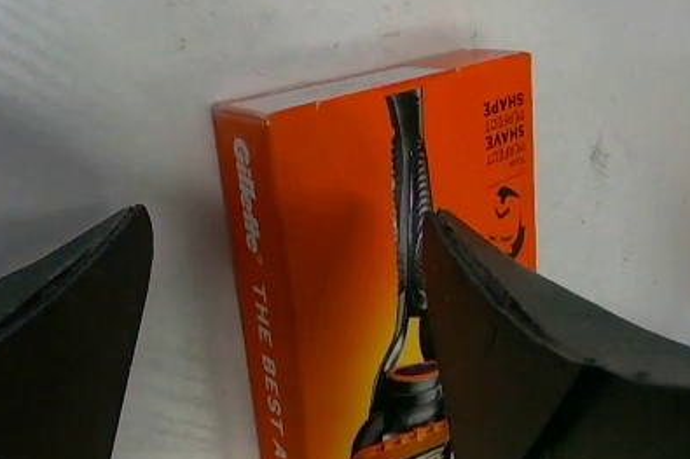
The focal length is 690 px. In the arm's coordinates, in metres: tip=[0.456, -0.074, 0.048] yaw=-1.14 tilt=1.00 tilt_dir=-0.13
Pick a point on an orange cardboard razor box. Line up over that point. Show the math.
Orange cardboard razor box: at (338, 168)
Going straight down, the gripper lands at: (255, 211)
Gap right in the picture: about 0.019 m
Gap up in the picture: about 0.009 m
Picture right, in the arm's axes = (cos(yaw), sin(yaw)) = (cos(-1.14), sin(-1.14)) = (0.418, -0.909)
Picture up, in the arm's axes = (-sin(yaw), cos(yaw)) = (0.909, 0.418)
Move = gap right * picture right + gap up * picture up = 0.019 * (0.418, -0.909) + 0.009 * (0.909, 0.418) = (0.016, -0.014) m
New position = tip + move = (0.456, -0.074) + (0.016, -0.014) = (0.472, -0.088) m
Distance to move = sqrt(0.016^2 + (-0.014)^2) = 0.021 m
Lined up before the move (within 0.02 m)? 0.021 >= 0.02, so no
